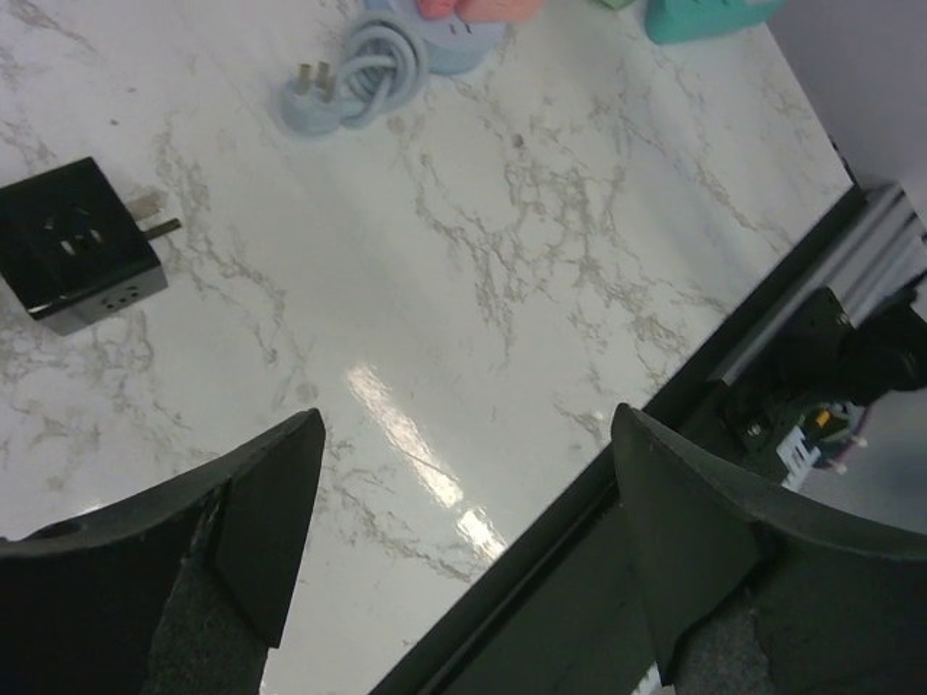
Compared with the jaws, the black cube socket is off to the left.
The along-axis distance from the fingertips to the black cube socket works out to 114 mm.
